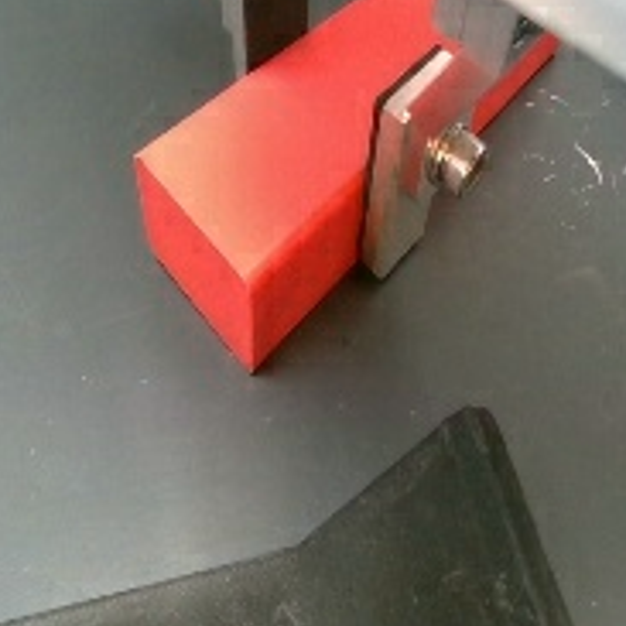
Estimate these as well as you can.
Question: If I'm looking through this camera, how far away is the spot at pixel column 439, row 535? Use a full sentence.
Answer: In this image, the depth of the spot at pixel column 439, row 535 is roughly 0.079 m.

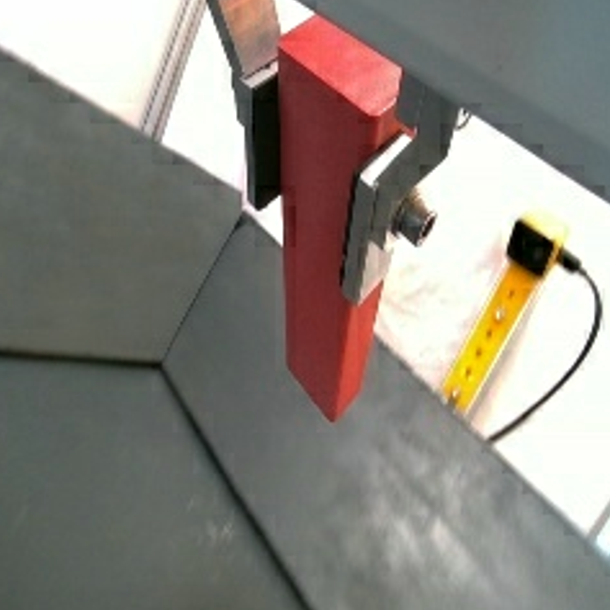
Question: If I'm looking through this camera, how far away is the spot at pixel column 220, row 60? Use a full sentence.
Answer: In this image, the depth of the spot at pixel column 220, row 60 is roughly 0.806 m.

